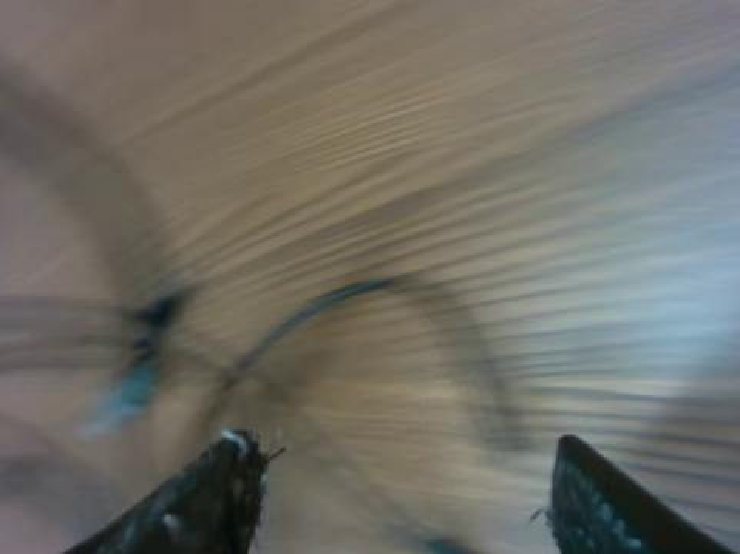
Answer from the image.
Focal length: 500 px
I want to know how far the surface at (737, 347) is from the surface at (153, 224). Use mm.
roughly 372 mm
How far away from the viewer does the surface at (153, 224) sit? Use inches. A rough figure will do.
roughly 15 in
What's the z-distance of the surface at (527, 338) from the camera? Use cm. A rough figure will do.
roughly 21 cm
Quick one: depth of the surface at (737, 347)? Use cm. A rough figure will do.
roughly 17 cm
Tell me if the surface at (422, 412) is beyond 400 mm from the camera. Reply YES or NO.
NO
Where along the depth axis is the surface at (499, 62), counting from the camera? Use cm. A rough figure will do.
roughly 23 cm
